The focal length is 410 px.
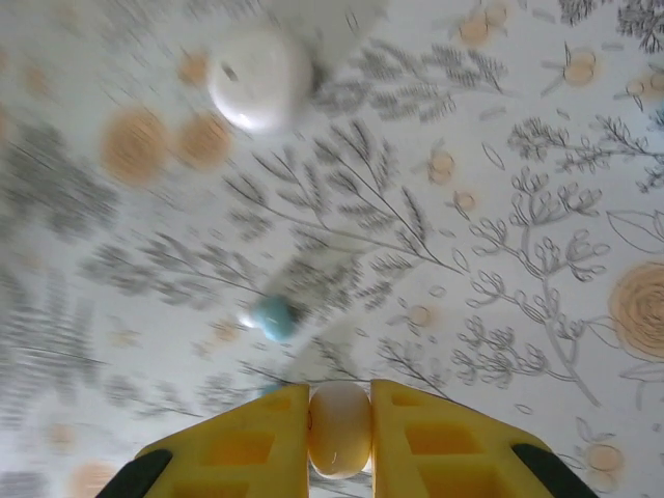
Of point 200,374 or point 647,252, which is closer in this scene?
point 647,252

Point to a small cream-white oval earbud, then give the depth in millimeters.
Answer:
[339, 426], 80 millimeters

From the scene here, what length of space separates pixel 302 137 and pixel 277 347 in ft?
0.337

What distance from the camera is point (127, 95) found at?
21.8cm

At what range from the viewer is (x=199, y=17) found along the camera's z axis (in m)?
0.209

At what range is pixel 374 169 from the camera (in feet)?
0.618

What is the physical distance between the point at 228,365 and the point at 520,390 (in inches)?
5.40

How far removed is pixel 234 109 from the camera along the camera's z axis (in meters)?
0.183

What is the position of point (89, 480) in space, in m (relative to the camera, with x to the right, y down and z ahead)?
(-0.137, 0.129, 0.223)

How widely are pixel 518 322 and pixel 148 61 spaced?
0.742ft

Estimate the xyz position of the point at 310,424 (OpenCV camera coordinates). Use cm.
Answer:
(-0.5, 3.6, 8.2)

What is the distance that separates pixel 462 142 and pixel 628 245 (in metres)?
0.080

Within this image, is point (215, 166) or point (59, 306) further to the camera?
point (59, 306)

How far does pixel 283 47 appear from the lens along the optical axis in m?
0.176

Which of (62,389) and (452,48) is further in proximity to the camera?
(62,389)

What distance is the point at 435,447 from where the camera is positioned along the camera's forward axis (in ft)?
0.237

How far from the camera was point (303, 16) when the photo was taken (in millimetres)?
196

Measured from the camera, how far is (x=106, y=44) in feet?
0.727
